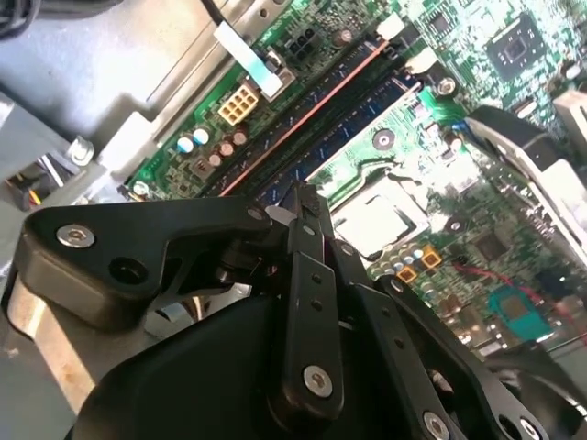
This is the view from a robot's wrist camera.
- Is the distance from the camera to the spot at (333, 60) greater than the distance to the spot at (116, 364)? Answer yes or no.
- Yes
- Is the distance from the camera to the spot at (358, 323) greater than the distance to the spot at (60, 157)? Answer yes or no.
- No
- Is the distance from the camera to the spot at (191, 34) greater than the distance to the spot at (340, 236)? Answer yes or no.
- No
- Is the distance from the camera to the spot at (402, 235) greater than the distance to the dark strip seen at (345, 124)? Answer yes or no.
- Yes
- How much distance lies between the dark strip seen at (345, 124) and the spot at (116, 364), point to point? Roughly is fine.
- Approximately 6 inches
